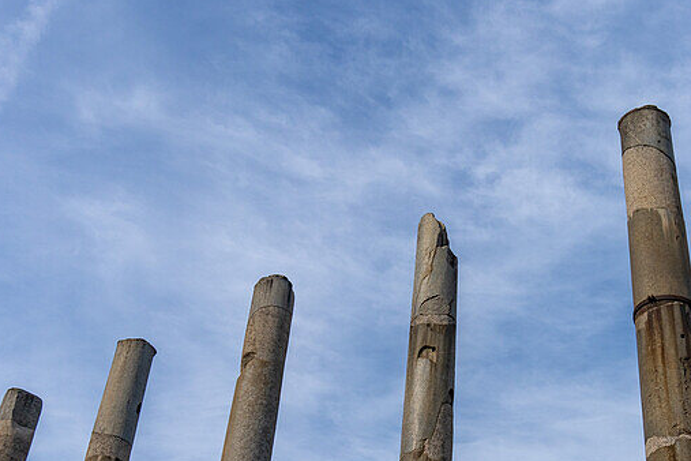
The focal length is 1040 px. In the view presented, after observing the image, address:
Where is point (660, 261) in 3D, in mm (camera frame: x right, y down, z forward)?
(3009, 294, 9771)

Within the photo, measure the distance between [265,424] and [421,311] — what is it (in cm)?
263

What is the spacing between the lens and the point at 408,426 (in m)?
11.0

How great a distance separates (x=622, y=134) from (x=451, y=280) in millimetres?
2569

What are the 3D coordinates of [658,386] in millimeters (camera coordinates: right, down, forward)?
(2777, 1381, 8978)

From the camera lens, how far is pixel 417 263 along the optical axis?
41.1 feet

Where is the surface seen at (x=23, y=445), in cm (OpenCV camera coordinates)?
(-497, 335, 1629)

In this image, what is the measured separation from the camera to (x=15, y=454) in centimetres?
1614

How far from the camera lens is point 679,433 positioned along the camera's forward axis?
8608mm

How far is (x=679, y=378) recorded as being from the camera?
8911 mm

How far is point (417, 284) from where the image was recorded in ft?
40.4

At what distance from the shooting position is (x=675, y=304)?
942cm

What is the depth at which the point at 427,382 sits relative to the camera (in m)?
11.2

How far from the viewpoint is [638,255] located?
10.0 metres

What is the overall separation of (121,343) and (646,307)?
8.52m
